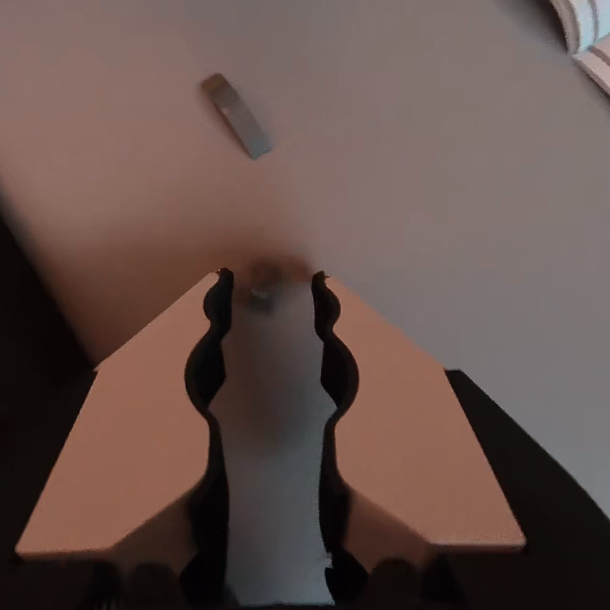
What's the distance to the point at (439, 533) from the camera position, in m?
0.065 metres

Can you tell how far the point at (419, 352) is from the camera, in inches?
4.0 inches

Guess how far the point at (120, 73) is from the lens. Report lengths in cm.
16.8 centimetres

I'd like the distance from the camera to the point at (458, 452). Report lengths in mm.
77 millimetres

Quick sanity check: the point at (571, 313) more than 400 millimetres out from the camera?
no

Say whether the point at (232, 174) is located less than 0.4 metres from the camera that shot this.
yes

